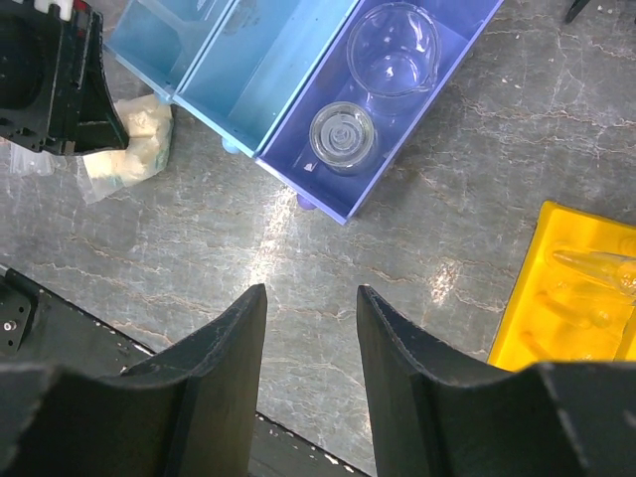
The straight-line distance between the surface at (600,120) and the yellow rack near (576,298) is 13.1 cm.
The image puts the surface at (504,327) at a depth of 29.8 cm.
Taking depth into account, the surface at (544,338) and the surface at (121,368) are 38.1 cm apart.
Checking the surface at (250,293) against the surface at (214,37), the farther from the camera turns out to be the surface at (214,37).
